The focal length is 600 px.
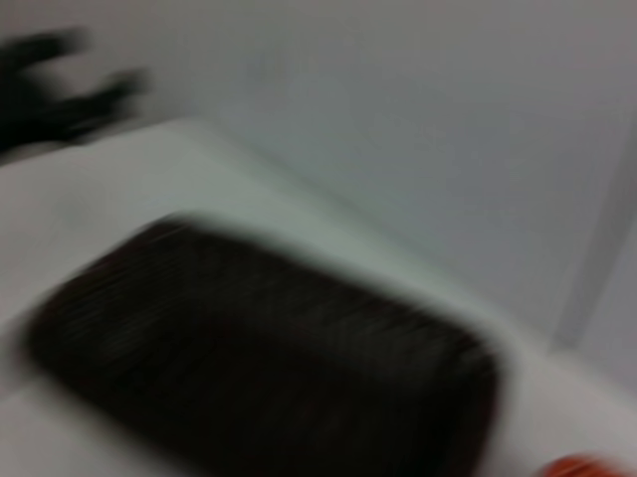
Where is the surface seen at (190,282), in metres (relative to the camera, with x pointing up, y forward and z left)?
(-0.040, 0.557, 0.124)

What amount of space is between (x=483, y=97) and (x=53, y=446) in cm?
47.6

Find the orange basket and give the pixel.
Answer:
(577,465)

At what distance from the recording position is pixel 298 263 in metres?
0.53

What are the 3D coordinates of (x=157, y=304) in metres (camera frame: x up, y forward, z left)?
(-0.058, 0.539, 0.149)

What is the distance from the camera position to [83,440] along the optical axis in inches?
17.88

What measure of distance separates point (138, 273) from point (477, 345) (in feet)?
0.95

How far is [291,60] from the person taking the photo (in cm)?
73.4

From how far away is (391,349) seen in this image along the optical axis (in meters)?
0.52

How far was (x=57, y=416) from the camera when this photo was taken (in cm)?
47.0

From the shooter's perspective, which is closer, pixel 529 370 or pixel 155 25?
pixel 529 370

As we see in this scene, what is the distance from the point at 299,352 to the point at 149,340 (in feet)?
0.43

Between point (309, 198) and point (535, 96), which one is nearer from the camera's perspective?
point (535, 96)

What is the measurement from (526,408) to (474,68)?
1.060 ft

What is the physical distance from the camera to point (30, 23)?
1.13m

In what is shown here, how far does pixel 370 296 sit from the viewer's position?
1.694 ft

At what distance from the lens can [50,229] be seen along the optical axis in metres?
0.67

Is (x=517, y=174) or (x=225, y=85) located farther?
(x=225, y=85)
